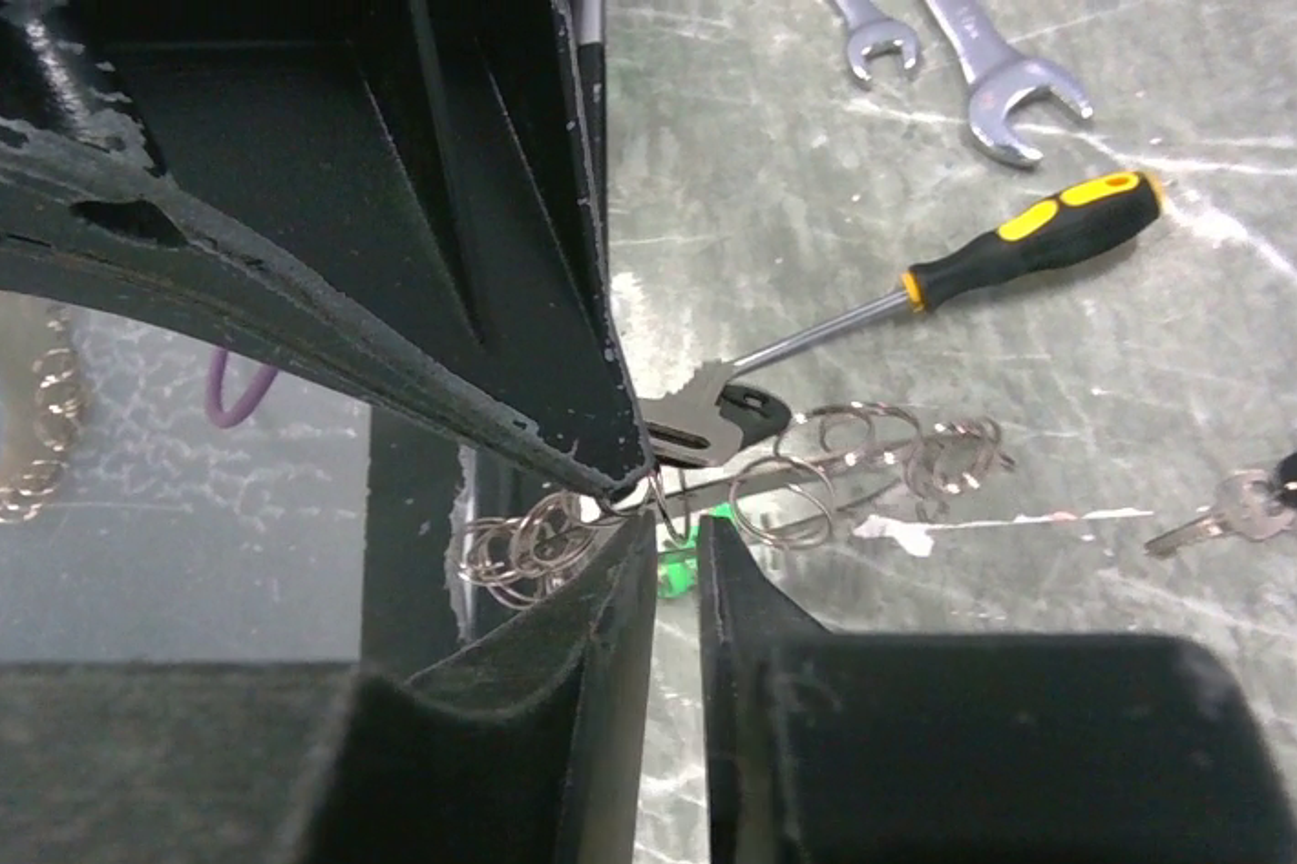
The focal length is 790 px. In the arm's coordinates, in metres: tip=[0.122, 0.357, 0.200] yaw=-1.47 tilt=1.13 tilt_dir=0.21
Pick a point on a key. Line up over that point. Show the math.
Key: at (1250, 516)
Where the gripper would land: (799, 588)
Error right in the picture ≈ 0.169 m
Error up in the picture ≈ 0.025 m
Picture right, in the arm's axes = (cos(yaw), sin(yaw)) = (cos(-1.47), sin(-1.47)) = (0.101, -0.995)
Picture up, in the arm's axes = (-sin(yaw), cos(yaw)) = (0.995, 0.101)
Move = error right * picture right + error up * picture up = 0.169 * (0.101, -0.995) + 0.025 * (0.995, 0.101) = (0.042, -0.166) m
Goal = tip + move = (0.122, 0.357) + (0.042, -0.166) = (0.164, 0.191) m
Length of the move = sqrt(0.042^2 + (-0.166)^2) = 0.171 m
Already lined up (within 0.02 m)? 0.171 >= 0.02, so no
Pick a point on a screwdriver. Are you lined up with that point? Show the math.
Screwdriver: at (1089, 218)
Where the gripper would land: (799, 588)
Error right in the picture ≈ 0.118 m
Error up in the picture ≈ 0.138 m
Picture right, in the arm's axes = (cos(yaw), sin(yaw)) = (cos(-1.47), sin(-1.47)) = (0.101, -0.995)
Picture up, in the arm's axes = (-sin(yaw), cos(yaw)) = (0.995, 0.101)
Move = error right * picture right + error up * picture up = 0.118 * (0.101, -0.995) + 0.138 * (0.995, 0.101) = (0.149, -0.103) m
Goal = tip + move = (0.122, 0.357) + (0.149, -0.103) = (0.271, 0.254) m
Length of the move = sqrt(0.149^2 + (-0.103)^2) = 0.181 m
Lined up (within 0.02 m)? 0.181 >= 0.02, so no
